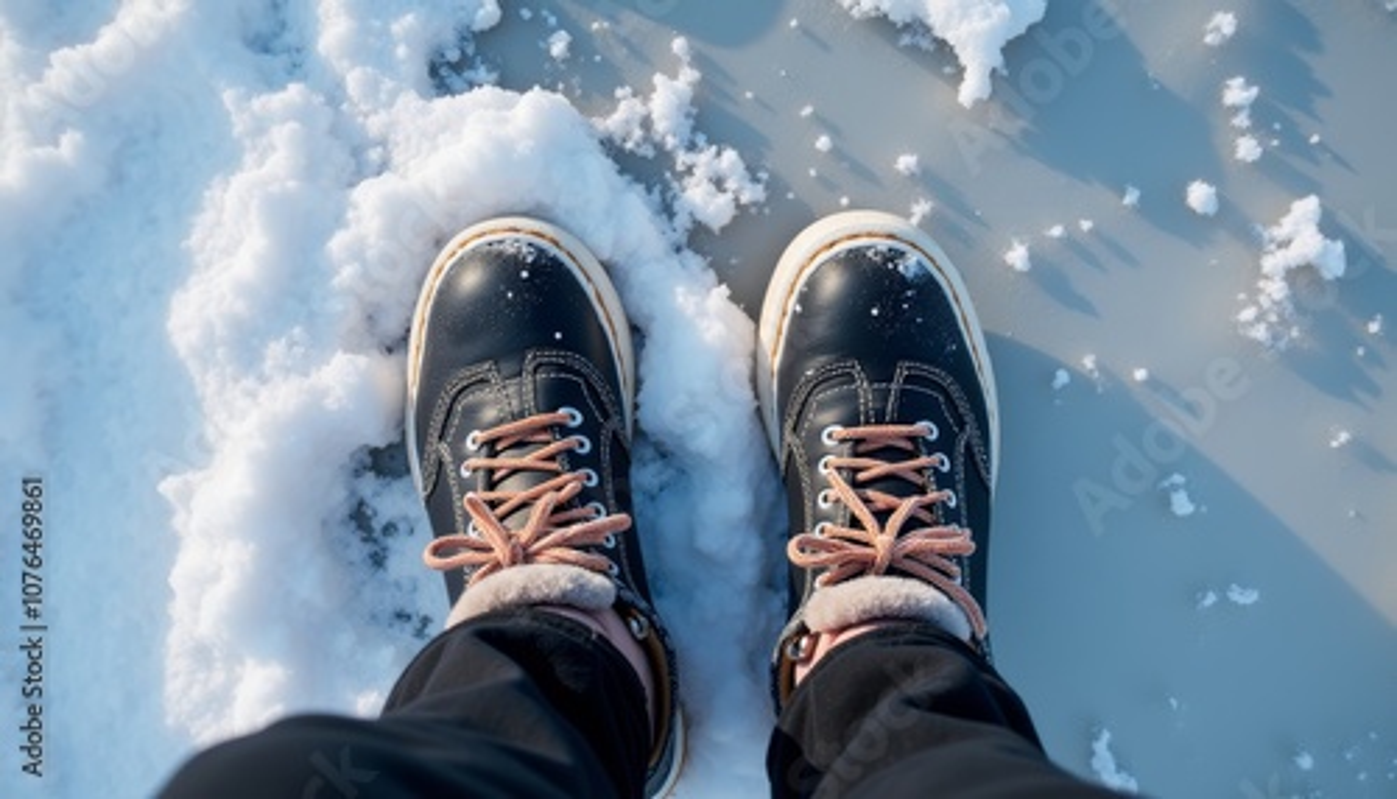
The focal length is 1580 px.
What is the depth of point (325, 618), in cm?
79.0
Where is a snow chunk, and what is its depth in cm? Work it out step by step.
Position in the image: (691, 155)
Edge pixels: (630, 90), (730, 219)
Size in pixels = sqrt((730 - 630)^2 + (219 - 90)^2) = 163 px
Real size ≈ 8.1 cm
Distance from the camera = focal length * real size / size in pixels = 1580 * 8.1 / 163 = 78.5 cm
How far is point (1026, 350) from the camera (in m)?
0.802
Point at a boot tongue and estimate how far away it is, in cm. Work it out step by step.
Position in the image: (521, 481)
Edge pixels: (515, 529), (526, 442)
Size in pixels = sqrt((526 - 515)^2 + (529 - 442)^2) = 88 px
Real size ≈ 4.3 cm
Distance from the camera = focal length * real size / size in pixels = 1580 * 4.3 / 88 = 77.2 cm
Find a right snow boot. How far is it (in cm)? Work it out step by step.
Position in the image: (875, 431)
Edge pixels: (864, 213), (887, 616)
Size in pixels = sqrt((887 - 864)^2 + (616 - 213)^2) = 404 px
Real size ≈ 19.9 cm
Distance from the camera = focal length * real size / size in pixels = 1580 * 19.9 / 404 = 77.8 cm
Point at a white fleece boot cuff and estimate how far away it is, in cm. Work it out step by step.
Position in the image: (535, 590)
Edge pixels: (456, 602), (610, 582)
Size in pixels = sqrt((610 - 456)^2 + (602 - 582)^2) = 155 px
Real size ≈ 6.8 cm
Distance from the camera = focal length * real size / size in pixels = 1580 * 6.8 / 155 = 69.3 cm
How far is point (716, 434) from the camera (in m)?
0.777
